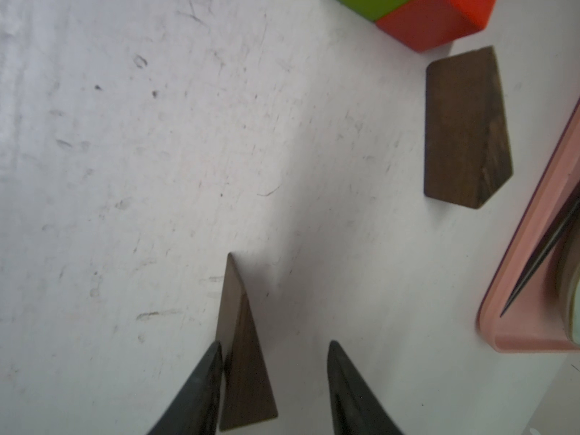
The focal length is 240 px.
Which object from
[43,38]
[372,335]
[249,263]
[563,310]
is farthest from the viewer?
[563,310]

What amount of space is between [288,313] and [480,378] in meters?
0.23

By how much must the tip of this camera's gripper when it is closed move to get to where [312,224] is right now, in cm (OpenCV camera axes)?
(1.6, -4.7, 2.6)

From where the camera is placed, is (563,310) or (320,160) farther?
(563,310)

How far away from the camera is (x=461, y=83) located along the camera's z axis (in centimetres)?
11.2

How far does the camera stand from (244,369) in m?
0.09

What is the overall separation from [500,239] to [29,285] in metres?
0.27

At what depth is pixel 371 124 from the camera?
119 millimetres

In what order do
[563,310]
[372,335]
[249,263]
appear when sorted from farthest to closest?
[563,310] → [372,335] → [249,263]

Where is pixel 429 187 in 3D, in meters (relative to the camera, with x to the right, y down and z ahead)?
(0.077, -0.016, 0.141)

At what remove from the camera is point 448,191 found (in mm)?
132

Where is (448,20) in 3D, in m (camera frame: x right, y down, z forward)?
(0.057, -0.067, 0.092)

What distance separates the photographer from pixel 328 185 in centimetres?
11.9

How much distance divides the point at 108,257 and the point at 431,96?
16.0 cm

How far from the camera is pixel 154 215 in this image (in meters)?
0.09

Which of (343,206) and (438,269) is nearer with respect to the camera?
(343,206)

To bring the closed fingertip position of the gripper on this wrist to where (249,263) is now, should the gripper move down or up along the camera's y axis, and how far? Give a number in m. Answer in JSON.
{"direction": "up", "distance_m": 0.030}

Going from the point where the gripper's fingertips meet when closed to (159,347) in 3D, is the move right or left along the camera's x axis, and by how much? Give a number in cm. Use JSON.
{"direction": "left", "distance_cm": 5.4}

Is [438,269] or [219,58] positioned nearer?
[219,58]

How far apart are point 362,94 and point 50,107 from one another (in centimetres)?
11.7

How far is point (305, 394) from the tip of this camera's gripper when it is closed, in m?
0.08

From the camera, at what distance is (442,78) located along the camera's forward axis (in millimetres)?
118

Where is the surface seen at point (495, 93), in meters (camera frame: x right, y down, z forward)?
(0.084, -0.047, 0.105)

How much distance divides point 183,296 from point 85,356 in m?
0.04

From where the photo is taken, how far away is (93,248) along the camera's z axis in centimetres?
8.6

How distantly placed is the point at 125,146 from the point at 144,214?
0.077ft

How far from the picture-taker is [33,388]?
90mm
